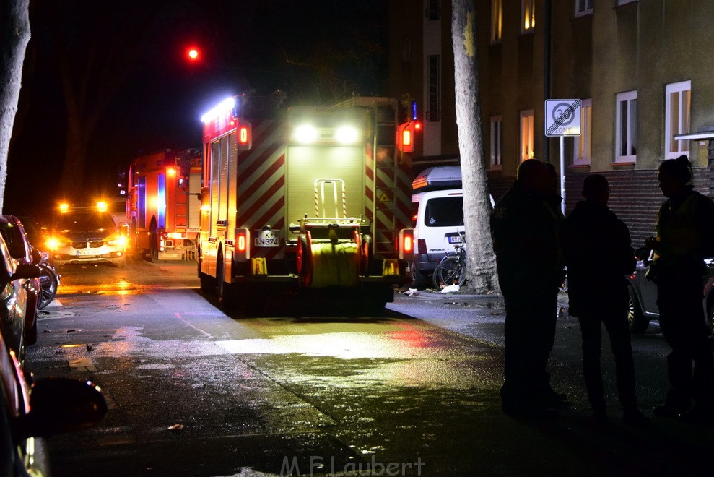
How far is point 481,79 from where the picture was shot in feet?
98.5

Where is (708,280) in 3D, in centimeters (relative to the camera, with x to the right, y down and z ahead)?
(359, 42, 1201)

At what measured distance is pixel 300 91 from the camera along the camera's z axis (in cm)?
4010

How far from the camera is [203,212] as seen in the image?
19.8m

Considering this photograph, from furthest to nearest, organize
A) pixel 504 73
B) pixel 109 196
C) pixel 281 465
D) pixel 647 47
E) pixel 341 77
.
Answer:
pixel 109 196
pixel 341 77
pixel 504 73
pixel 647 47
pixel 281 465

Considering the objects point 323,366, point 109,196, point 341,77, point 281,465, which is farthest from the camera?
point 109,196

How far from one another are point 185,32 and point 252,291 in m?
23.9

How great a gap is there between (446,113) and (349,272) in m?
18.2

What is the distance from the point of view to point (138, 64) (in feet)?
158

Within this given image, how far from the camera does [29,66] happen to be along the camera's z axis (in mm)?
29414

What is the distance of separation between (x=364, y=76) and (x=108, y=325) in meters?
27.3

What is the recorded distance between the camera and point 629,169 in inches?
900

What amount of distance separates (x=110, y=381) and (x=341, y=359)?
239 centimetres

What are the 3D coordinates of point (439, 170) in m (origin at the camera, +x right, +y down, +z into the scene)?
(1.94, -1.61, 27.68)

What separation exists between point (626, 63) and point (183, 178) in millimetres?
10104

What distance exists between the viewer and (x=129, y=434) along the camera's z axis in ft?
25.2

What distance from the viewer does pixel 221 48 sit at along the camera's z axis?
1557 inches

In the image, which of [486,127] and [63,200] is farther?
[63,200]

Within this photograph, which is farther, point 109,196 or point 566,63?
point 109,196

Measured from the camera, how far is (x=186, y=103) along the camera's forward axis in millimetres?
58919

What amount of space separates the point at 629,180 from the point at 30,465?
20693mm

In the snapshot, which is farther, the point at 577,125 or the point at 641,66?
the point at 641,66

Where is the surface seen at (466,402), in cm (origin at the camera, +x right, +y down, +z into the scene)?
(83, 123, 885)
